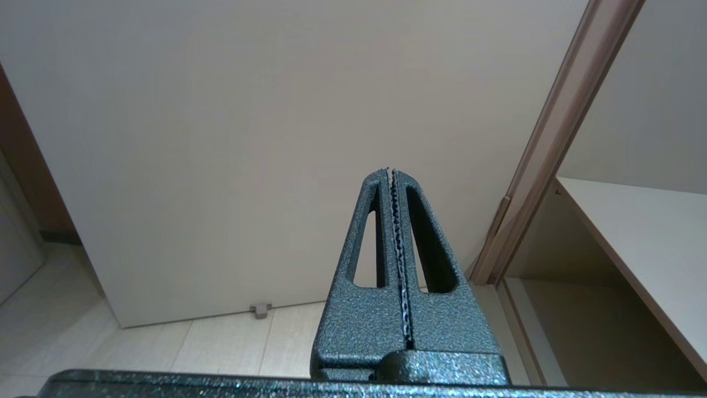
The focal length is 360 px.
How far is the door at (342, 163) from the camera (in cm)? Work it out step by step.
Real size ≈ 88.7 cm
Endpoints: (47, 163), (517, 163)
Size in the image = 517 − 47 = 470 px
Depth = focal length × real size / size in the image = 360 × 88.7 / 470 = 67.9 cm
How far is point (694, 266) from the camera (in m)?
0.540
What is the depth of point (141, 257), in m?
0.725
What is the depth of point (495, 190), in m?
0.822
